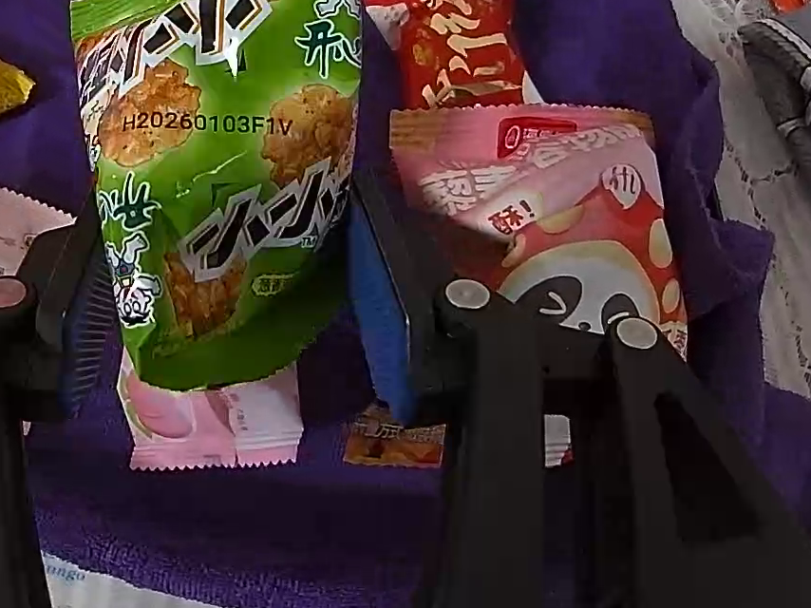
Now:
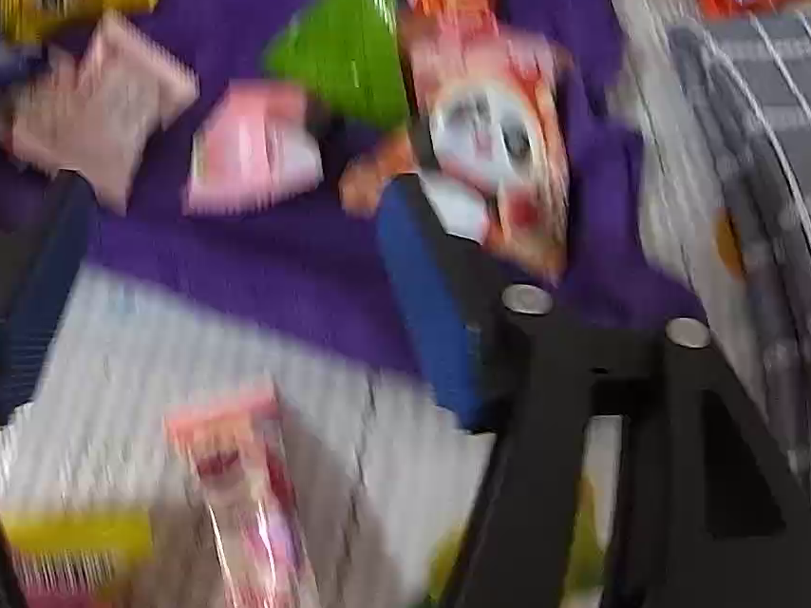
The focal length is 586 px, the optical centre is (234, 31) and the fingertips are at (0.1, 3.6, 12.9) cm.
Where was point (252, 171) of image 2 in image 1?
[200, 424]
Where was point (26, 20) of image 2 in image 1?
out of view
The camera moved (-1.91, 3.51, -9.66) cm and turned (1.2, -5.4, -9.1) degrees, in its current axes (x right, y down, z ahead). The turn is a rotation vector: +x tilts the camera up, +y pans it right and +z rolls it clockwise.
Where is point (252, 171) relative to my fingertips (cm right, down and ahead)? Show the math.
Match in image 1: (200, 424)
Lens distortion: too large to triangulate
Estimated depth ≈ 20.7 cm
Right of the camera = (x - centre x) · depth / focal length = (252 - 234) · 20.7 / 586 = 0.6 cm
Down from the camera = (y - centre y) · depth / focal length = (171 - 31) · 20.7 / 586 = 4.9 cm
From the fingertips = (right, down, depth) - fingertips = (0.6, 4.9, 20.7) - (0.1, 3.6, 12.9) = (0.5, 1.3, 7.8) cm
Would closing now pinch that exact spot? no
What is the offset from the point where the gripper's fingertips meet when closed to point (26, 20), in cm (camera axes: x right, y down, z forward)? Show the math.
Match in image 1: out of view, so can't triangulate
Estimated depth ≈ 30.4 cm
Right of the camera ≈ -11.3 cm
Down from the camera ≈ -0.6 cm
From the fingertips = (right, down, depth) - fingertips = (-11.3, -0.6, 30.4) - (0.1, 3.6, 12.9) = (-11.4, -4.2, 17.5) cm
Would closing now pinch that exact spot? no
